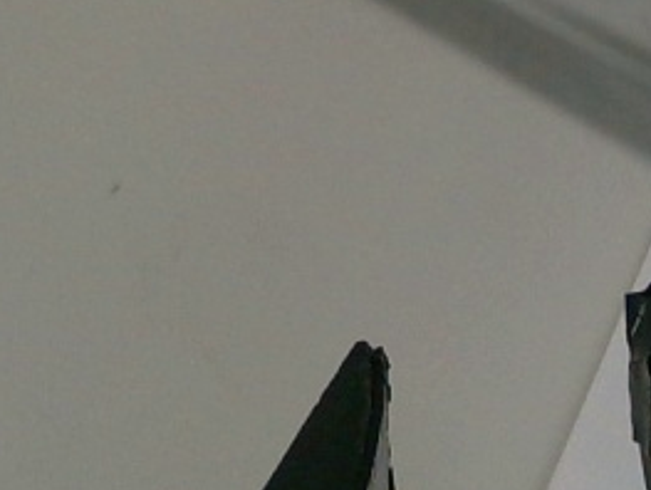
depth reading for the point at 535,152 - 81 cm
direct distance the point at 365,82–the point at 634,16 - 22 cm
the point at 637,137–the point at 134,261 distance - 43 cm
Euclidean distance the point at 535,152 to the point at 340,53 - 18 cm
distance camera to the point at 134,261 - 77 cm
